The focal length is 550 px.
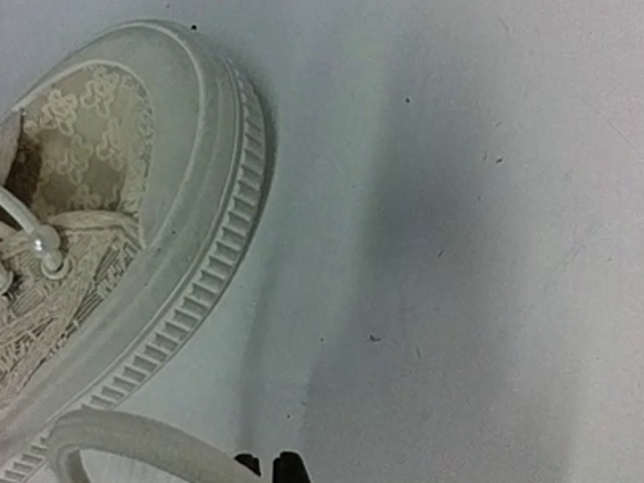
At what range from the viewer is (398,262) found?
18.6 cm

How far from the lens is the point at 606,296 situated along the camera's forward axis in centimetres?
17.4

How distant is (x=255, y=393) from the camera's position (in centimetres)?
17.7

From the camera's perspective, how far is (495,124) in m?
0.199

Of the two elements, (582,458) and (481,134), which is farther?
(481,134)

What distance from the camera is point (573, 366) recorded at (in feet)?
0.553

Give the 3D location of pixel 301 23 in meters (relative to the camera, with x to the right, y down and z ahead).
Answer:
(-0.008, -0.094, 0.223)

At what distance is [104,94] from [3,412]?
106 mm

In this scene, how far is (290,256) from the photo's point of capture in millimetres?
191

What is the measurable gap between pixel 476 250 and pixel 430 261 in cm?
1.7

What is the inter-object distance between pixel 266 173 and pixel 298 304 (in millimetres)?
51

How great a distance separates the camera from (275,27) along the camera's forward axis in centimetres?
22.4

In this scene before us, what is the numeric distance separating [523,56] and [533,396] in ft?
0.436

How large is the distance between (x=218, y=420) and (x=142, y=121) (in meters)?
0.100

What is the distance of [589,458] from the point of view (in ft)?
0.519

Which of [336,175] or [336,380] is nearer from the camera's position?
[336,380]

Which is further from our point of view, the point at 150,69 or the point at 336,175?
the point at 336,175

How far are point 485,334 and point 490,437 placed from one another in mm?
34

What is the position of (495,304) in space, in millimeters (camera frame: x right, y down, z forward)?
(58, 21, 178)

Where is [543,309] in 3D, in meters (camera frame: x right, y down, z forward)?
(0.075, 0.024, 0.176)

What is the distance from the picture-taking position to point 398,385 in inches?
6.82
